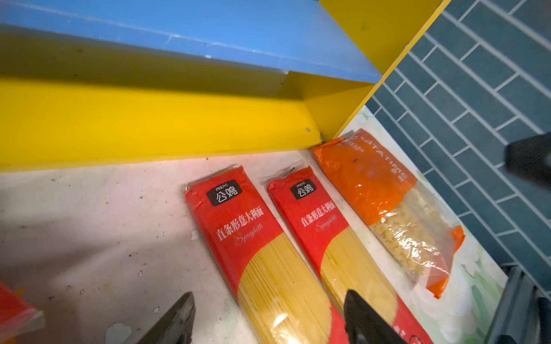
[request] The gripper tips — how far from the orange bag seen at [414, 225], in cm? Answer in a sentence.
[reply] Distance from the claw tips to the orange bag seen at [414, 225] is estimated at 30.7cm.
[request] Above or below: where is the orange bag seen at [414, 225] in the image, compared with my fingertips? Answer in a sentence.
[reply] In the image, the orange bag seen at [414, 225] is above the fingertips.
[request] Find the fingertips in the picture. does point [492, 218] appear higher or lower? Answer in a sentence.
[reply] In the picture, point [492, 218] appears higher than the fingertips.
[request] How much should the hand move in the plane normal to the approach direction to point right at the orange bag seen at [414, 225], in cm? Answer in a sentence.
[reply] To center the orange bag seen at [414, 225] on the tool axis, the gripper moves 23.0cm right and 9.6cm down.
